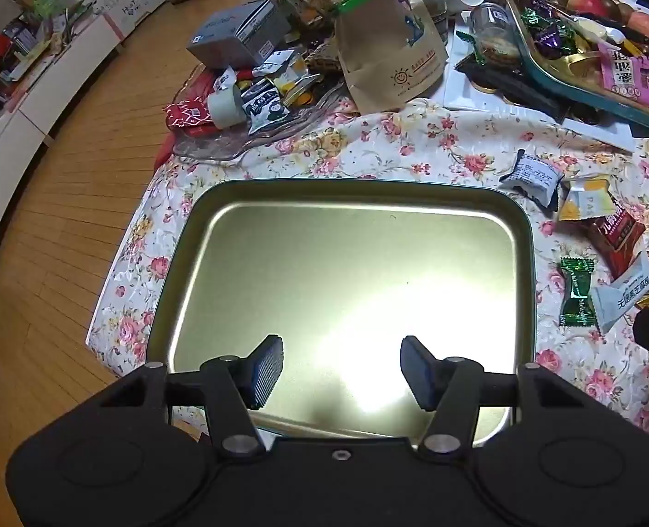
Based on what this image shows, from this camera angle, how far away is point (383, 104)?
336mm

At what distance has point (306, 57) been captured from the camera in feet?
1.26

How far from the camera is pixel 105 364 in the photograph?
0.33 meters

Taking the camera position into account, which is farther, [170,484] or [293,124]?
[293,124]

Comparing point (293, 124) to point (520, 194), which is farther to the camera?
point (293, 124)

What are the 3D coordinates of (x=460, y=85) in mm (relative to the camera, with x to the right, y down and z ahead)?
(151, -202, 329)

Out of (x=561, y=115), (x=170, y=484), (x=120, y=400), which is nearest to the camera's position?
(x=170, y=484)

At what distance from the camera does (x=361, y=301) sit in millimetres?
280

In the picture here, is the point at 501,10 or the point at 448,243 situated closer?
the point at 448,243

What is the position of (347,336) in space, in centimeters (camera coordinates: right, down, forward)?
(1.8, 5.9, 27.2)

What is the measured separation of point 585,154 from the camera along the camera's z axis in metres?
0.27

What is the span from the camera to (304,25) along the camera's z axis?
397 mm

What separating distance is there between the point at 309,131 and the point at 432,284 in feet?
0.67

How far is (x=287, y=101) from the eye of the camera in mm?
358

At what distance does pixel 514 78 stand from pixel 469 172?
139mm

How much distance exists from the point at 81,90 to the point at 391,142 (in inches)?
77.36

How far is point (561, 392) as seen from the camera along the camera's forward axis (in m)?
0.07

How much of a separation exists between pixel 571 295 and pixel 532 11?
13.53 inches

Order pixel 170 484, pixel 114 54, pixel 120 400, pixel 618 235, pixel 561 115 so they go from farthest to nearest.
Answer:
pixel 114 54 → pixel 561 115 → pixel 618 235 → pixel 120 400 → pixel 170 484

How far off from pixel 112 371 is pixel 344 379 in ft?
0.89

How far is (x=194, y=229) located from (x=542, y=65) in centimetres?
40.0

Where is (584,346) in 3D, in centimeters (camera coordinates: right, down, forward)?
(21.2, 6.9, 21.6)

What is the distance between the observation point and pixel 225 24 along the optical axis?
13.67 inches
